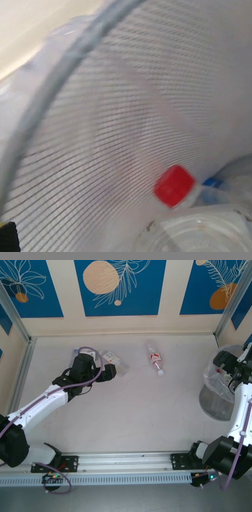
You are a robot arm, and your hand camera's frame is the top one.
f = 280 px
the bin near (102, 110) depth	0.13 metres
